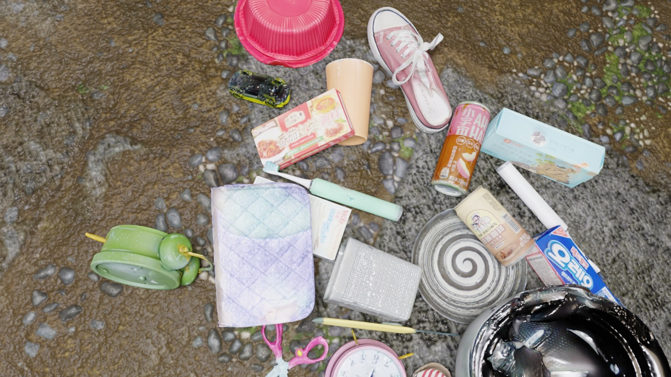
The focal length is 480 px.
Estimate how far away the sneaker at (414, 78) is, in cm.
79.2
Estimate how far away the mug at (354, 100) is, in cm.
77.2
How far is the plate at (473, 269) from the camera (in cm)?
73.5
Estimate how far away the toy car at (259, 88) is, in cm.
78.7
